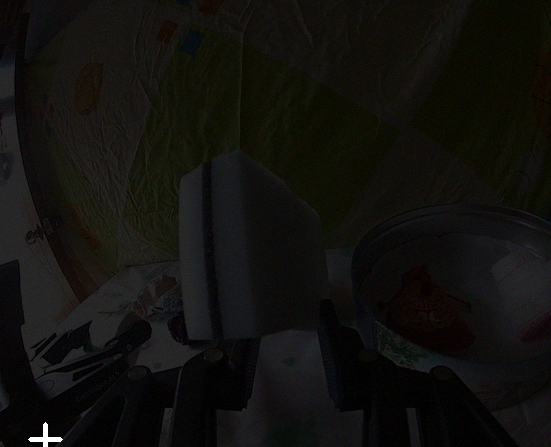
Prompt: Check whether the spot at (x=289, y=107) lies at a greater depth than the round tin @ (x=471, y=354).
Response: Yes.

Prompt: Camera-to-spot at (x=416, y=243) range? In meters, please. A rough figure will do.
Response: The spot at (x=416, y=243) sits about 0.31 m away.

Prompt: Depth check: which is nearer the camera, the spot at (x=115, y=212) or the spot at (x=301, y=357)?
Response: That's the spot at (x=301, y=357).

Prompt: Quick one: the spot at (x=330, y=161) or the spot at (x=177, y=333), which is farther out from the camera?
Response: The spot at (x=330, y=161) is farther.

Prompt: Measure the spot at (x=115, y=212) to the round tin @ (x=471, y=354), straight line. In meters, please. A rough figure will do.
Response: It comes to 0.66 m.

